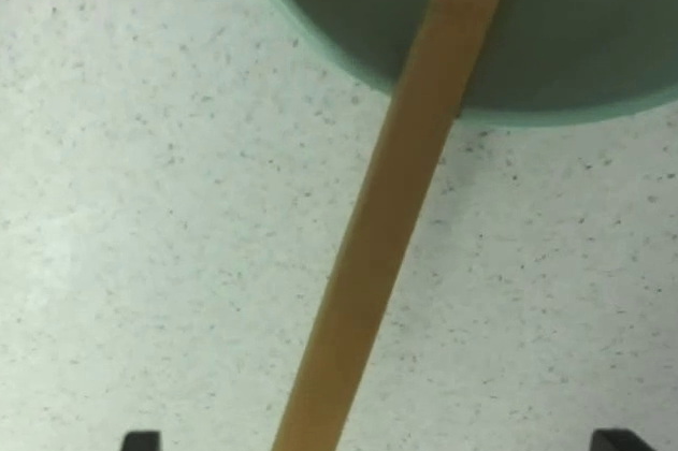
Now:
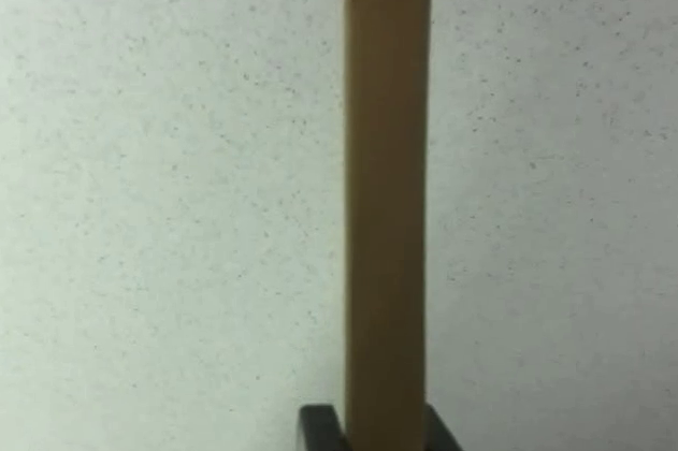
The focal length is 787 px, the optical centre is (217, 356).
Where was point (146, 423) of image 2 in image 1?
out of view
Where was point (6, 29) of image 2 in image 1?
[98, 265]
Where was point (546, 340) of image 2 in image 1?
out of view
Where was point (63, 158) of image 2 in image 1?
[150, 397]
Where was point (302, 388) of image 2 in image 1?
out of view
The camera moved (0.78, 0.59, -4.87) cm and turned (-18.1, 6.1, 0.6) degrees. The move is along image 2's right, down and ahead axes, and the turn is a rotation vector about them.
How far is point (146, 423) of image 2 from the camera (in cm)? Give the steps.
In image 1: out of view, so can't triangulate
Depth ≈ 56.4 cm
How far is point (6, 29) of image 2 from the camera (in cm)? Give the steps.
In image 1: (98, 265)
Lens distortion: small
Corrected for the turn = (98, 265) rotated by (18.1, -6.1, -0.6) degrees = (-8, -10)
Shift in y = -10 - 29 = -39 px
Pixels from centre = -10 - 356 = -366 px
Depth = (focal length * move down - pixels from centre * move ahead) / shift = (787 * 0.59 - (-366) * (-4.87)) / (-39) = (464.33 - 1782.42) / (-39) = -1318.09 / (-39) = 33.8 cm
